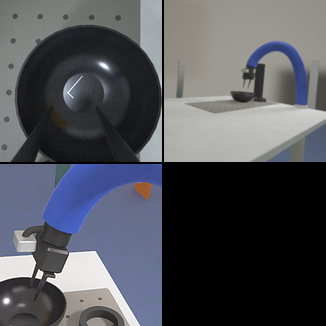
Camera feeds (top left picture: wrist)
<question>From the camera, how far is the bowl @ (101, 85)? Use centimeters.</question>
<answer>Approx. 21.4 centimeters.</answer>
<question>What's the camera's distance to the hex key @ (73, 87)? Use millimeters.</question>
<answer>Approx. 209 millimeters.</answer>
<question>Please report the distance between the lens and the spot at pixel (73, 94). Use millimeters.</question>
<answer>Approx. 211 millimeters.</answer>
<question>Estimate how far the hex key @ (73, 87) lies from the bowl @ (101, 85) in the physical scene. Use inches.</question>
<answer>Approx. 2.0 inches.</answer>
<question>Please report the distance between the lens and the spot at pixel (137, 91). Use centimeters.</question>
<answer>Approx. 18.3 centimeters.</answer>
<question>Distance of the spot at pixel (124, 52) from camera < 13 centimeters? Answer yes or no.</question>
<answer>No.</answer>
